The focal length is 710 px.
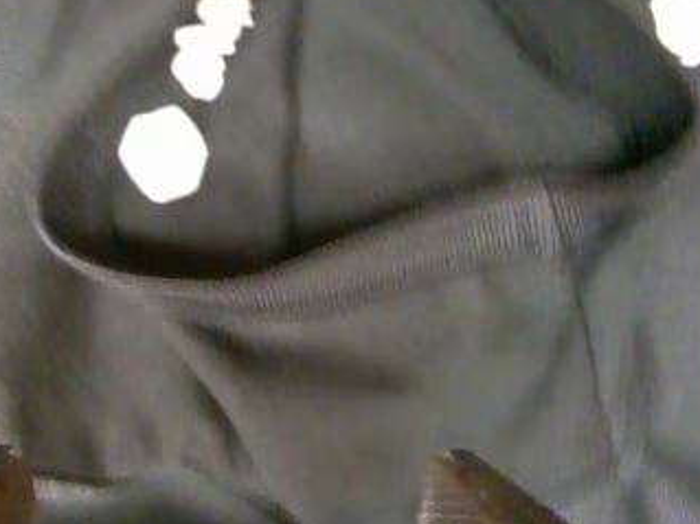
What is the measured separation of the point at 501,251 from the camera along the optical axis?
0.168m

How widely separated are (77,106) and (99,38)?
0.018 meters

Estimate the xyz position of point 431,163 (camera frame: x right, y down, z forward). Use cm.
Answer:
(1.8, -2.3, 16.6)

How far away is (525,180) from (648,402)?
0.188ft

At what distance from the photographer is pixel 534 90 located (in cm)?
16.1

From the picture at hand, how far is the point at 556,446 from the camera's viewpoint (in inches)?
7.02

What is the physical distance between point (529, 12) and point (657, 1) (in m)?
0.024

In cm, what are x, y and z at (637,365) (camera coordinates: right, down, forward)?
(6.3, 2.3, 17.2)

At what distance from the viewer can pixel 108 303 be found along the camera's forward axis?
0.170 meters

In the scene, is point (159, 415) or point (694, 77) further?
point (159, 415)

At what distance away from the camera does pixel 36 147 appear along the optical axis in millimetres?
159

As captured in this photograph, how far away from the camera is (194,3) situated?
16.3 cm

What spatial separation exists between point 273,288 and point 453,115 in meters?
0.056

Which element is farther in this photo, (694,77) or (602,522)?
(602,522)

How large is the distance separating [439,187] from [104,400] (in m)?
0.098

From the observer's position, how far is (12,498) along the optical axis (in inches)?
3.33

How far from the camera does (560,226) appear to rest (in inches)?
6.53

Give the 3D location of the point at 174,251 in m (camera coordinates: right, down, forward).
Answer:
(-0.044, -0.003, 0.173)

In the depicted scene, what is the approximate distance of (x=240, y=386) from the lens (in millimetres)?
174

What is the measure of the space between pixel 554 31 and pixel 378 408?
94mm
